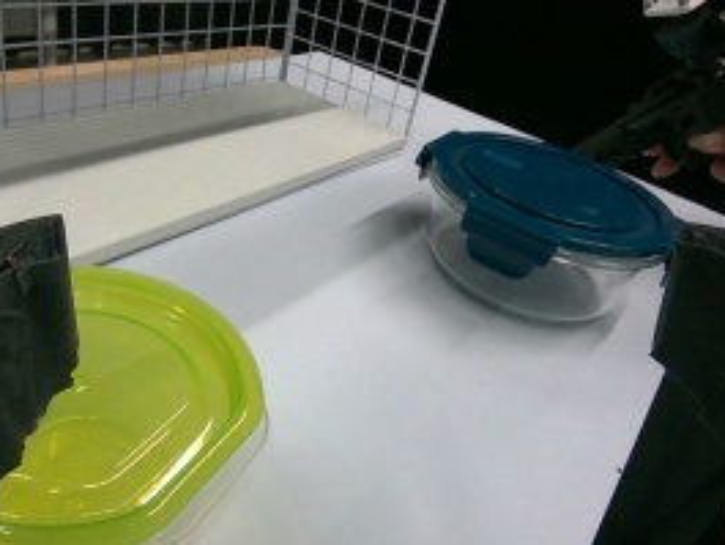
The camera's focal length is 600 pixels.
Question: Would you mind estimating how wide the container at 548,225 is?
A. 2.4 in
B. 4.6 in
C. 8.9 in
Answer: B.

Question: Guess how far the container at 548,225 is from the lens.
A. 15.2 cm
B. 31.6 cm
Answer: B.

